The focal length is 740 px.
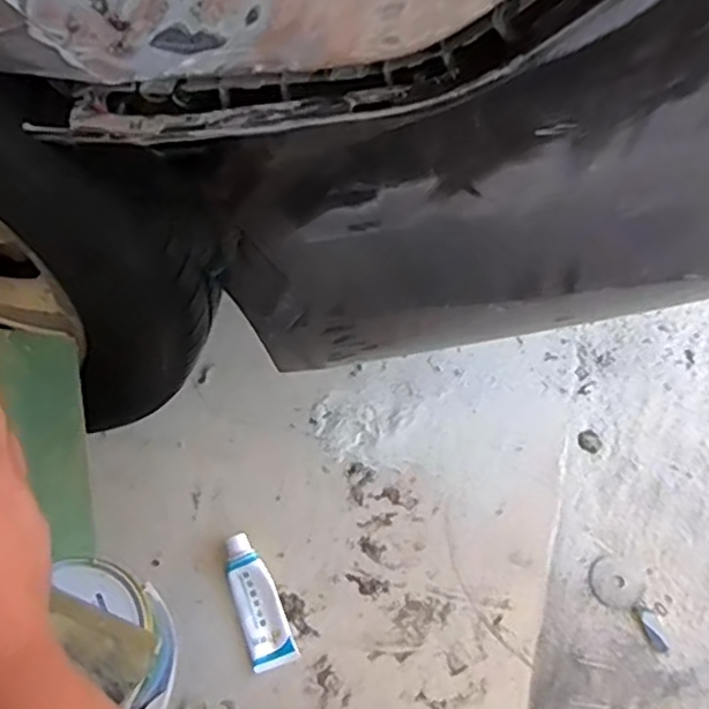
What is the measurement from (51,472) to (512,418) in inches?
23.64

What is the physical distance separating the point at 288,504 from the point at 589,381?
18.56 inches

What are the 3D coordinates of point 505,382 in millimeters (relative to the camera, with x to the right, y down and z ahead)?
(215, 41, 1057)

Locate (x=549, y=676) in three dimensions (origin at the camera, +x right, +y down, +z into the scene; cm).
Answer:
(23.0, 38.0, 85.8)

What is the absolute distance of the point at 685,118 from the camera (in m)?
0.445

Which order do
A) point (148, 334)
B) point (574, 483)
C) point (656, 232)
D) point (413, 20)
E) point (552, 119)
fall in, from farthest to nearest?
1. point (574, 483)
2. point (148, 334)
3. point (656, 232)
4. point (552, 119)
5. point (413, 20)

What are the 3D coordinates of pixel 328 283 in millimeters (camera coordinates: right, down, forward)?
(-18, -49, 516)

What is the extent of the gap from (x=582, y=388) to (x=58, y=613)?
744mm

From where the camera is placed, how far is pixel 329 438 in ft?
3.233

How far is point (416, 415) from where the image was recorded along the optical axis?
40.07 inches

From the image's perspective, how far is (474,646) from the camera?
86.0 cm

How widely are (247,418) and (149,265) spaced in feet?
1.337

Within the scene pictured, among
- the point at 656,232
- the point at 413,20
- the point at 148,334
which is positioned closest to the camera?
the point at 413,20

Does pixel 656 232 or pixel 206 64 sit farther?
pixel 656 232

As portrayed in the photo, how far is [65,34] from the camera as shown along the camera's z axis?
376 millimetres

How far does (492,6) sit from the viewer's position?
0.388 metres

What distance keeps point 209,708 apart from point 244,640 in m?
0.082

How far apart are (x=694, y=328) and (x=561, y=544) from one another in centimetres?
42.0

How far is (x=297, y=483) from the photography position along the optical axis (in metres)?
0.949

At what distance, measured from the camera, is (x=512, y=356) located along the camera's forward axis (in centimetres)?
107.7

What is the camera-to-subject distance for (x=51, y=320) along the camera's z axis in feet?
2.268

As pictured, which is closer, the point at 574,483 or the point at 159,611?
the point at 159,611

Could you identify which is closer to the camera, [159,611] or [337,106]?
[337,106]
